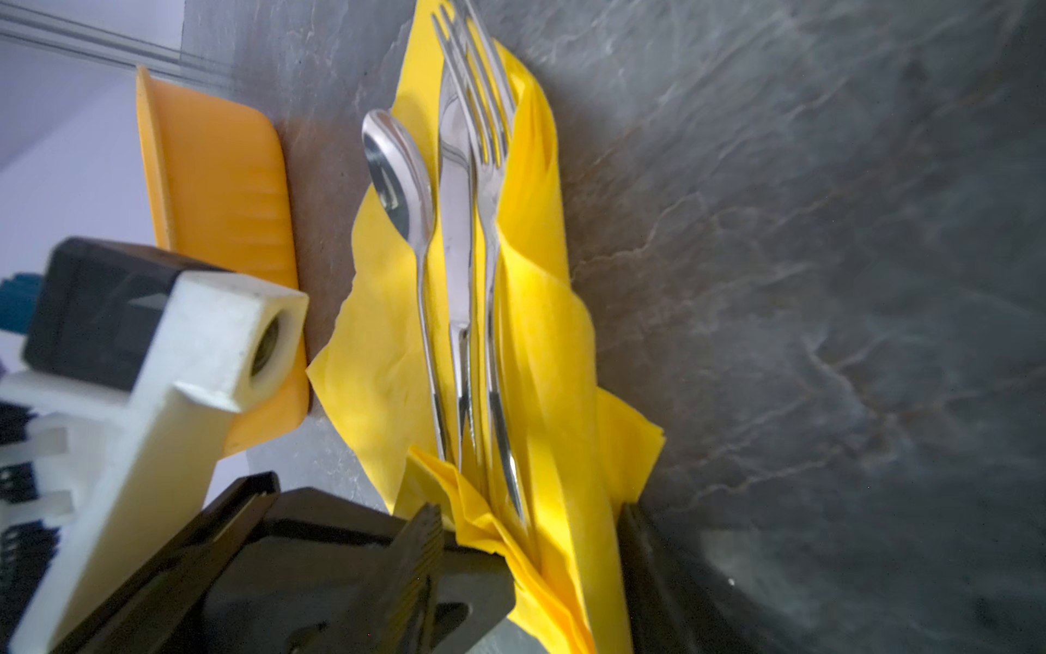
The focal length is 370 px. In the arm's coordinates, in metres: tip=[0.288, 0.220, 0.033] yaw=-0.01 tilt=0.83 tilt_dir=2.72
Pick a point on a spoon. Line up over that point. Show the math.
Spoon: pixel (397, 169)
Going straight down, the gripper lands at: (555, 500)
Error right in the picture ≈ -0.065 m
Error up in the picture ≈ 0.090 m
Picture right, in the arm's axes = (cos(yaw), sin(yaw)) = (cos(-0.01), sin(-0.01)) = (1.000, -0.010)
Picture up, in the arm's axes = (-sin(yaw), cos(yaw)) = (0.010, 1.000)
Move = error right × picture right + error up × picture up = -0.065 × (1.000, -0.010) + 0.090 × (0.010, 1.000) = (-0.064, 0.091) m
Goal = tip + move = (0.288, 0.220) + (-0.064, 0.091) = (0.224, 0.311) m
Length of the move = √((-0.064)² + 0.091²) = 0.111 m
Already lined up (within 0.02 m)? 0.111 ≥ 0.02, so no
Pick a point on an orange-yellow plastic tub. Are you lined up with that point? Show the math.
Orange-yellow plastic tub: pixel (216, 175)
Going straight down, the gripper lands at: (555, 500)
Error right in the picture ≈ -0.232 m
Error up in the picture ≈ 0.105 m
Picture right, in the arm's axes = (cos(yaw), sin(yaw)) = (cos(-0.01), sin(-0.01)) = (1.000, -0.010)
Picture up, in the arm's axes = (-sin(yaw), cos(yaw)) = (0.010, 1.000)
Move = error right × picture right + error up × picture up = -0.232 × (1.000, -0.010) + 0.105 × (0.010, 1.000) = (-0.231, 0.107) m
Goal = tip + move = (0.288, 0.220) + (-0.231, 0.107) = (0.057, 0.327) m
Length of the move = √((-0.231)² + 0.107²) = 0.255 m
Lined up (within 0.02 m)? 0.255 ≥ 0.02, so no
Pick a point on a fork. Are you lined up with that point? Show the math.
Fork: pixel (488, 107)
Going straight down, the gripper lands at: (555, 500)
Error right in the picture ≈ -0.029 m
Error up in the picture ≈ 0.103 m
Picture right, in the arm's axes = (cos(yaw), sin(yaw)) = (cos(-0.01), sin(-0.01)) = (1.000, -0.010)
Picture up, in the arm's axes = (-sin(yaw), cos(yaw)) = (0.010, 1.000)
Move = error right × picture right + error up × picture up = -0.029 × (1.000, -0.010) + 0.103 × (0.010, 1.000) = (-0.028, 0.103) m
Goal = tip + move = (0.288, 0.220) + (-0.028, 0.103) = (0.260, 0.323) m
Length of the move = √((-0.028)² + 0.103²) = 0.107 m
Lined up (within 0.02 m)? 0.107 ≥ 0.02, so no
